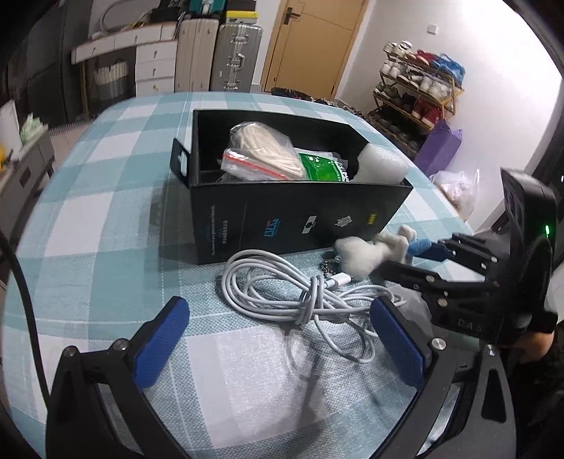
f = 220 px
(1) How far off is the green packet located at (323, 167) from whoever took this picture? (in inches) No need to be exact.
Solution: 8
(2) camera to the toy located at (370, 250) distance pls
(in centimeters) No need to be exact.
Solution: 17
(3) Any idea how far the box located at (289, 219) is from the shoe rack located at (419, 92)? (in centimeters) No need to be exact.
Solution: 160
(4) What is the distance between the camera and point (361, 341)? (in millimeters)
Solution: 141
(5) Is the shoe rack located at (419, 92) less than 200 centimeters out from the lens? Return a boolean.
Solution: True
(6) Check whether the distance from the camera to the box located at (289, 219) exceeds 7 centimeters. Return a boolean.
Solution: True
